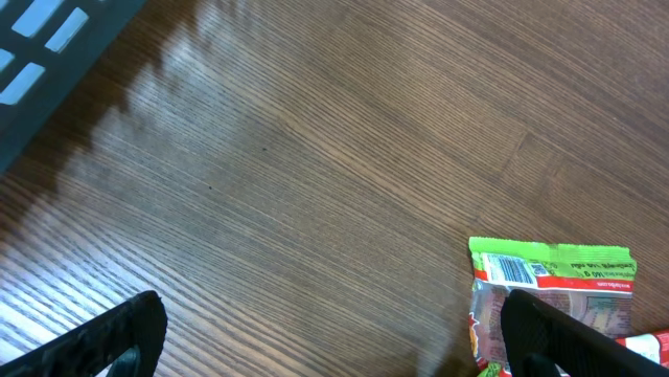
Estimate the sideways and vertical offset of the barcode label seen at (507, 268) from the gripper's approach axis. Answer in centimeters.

To line the gripper up with the barcode label seen at (507, 268) in its own frame, it should move 13.0 centimeters right and 9.3 centimeters down.

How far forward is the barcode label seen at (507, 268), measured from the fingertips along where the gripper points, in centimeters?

The gripper's remaining advance to be level with the barcode label seen at (507, 268) is 13.2 centimeters.

